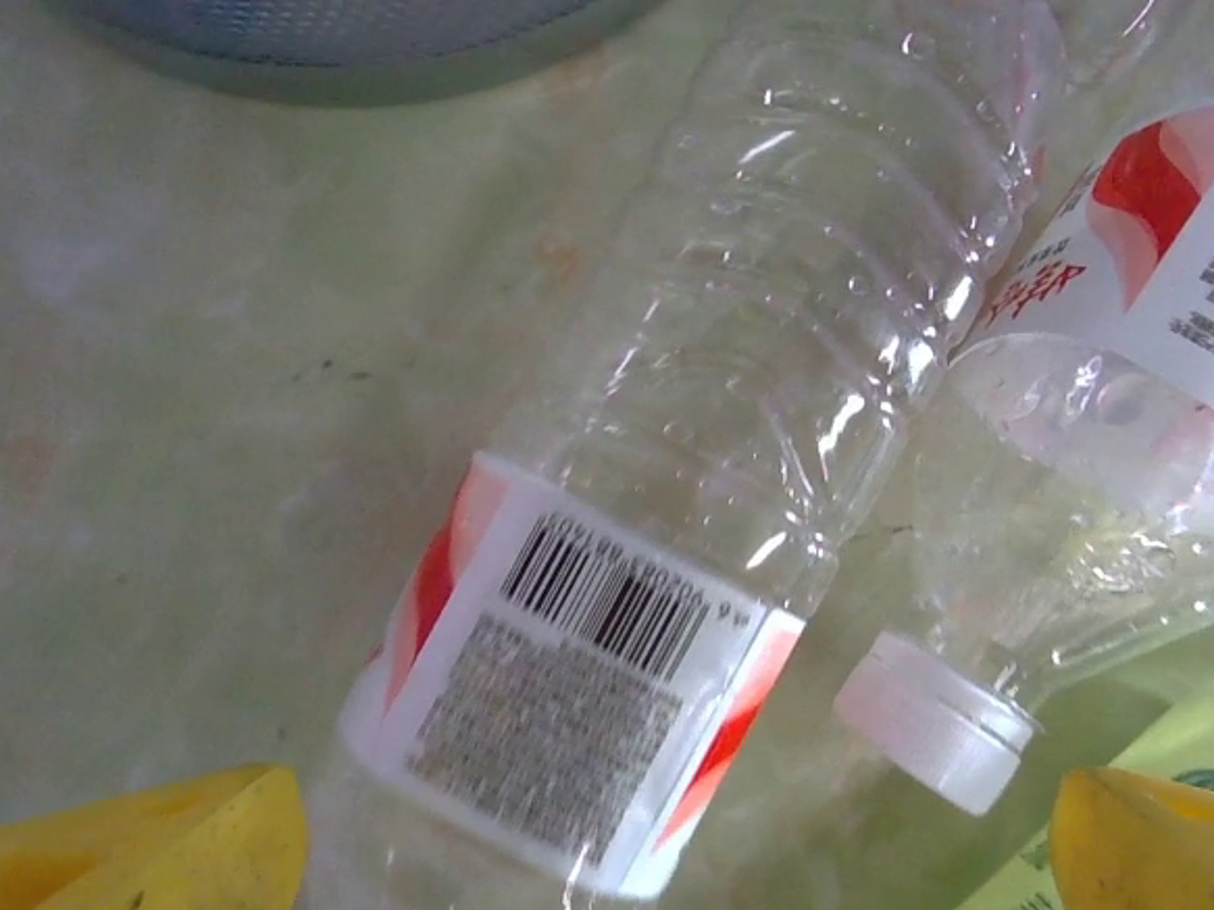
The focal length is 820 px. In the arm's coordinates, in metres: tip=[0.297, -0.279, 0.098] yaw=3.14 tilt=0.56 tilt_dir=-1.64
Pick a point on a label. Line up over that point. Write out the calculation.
Label: pixel (563, 692)
Going straight down, the gripper lands at: (669, 712)
Error right in the image ≈ -0.016 m
Error up in the image ≈ 0.003 m
Image right, in the arm's axes = (cos(yaw), sin(yaw)) = (cos(3.14), sin(3.14)) = (-1.000, 0.002)
Image up, in the arm's axes = (-sin(yaw), cos(yaw)) = (-0.002, -1.000)
Move = error right × image right + error up × image up = -0.016 × (-1.000, 0.002) + 0.003 × (-0.002, -1.000) = (0.016, -0.003) m
Goal = tip + move = (0.297, -0.279) + (0.016, -0.003) = (0.313, -0.282) m
Distance to move = √(0.016² + (-0.003)²) = 0.016 m
Lined up to begin with (within 0.02 m)? 0.016 < 0.02, so yes
